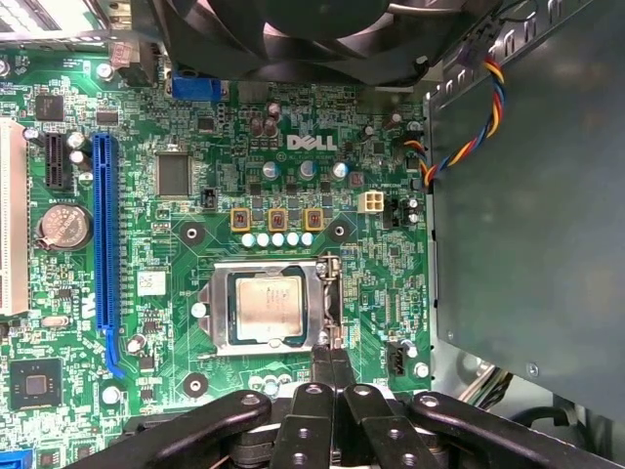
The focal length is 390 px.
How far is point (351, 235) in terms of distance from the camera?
0.205 m

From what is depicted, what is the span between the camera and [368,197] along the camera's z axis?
0.653 feet

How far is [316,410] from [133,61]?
160mm

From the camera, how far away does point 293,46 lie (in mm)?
144

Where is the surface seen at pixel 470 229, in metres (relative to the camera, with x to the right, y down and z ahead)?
(0.078, -0.006, 0.188)

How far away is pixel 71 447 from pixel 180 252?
10.4cm

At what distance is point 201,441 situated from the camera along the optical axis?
0.089 m

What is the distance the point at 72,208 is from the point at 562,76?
0.205 m

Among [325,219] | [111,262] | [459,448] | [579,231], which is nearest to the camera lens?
[459,448]

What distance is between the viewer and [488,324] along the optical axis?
6.89 inches

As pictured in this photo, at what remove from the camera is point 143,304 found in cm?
18.7

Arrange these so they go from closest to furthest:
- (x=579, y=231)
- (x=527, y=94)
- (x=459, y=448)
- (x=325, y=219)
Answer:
(x=459, y=448) → (x=579, y=231) → (x=527, y=94) → (x=325, y=219)

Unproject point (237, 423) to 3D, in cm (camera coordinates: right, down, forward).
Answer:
(-1.8, 4.6, 9.7)

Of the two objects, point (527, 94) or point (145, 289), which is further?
point (145, 289)

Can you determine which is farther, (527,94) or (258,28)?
(527,94)

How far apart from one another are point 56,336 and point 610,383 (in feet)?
0.722

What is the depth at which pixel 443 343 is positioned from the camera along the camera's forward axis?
22.3 centimetres

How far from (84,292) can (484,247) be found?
0.620 feet

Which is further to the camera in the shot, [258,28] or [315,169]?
[315,169]

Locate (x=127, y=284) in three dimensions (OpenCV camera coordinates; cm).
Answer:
(-8.9, 2.1, 18.6)

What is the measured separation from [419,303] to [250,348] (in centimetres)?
9.3

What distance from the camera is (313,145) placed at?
203 millimetres

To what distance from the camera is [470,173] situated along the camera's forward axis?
186mm
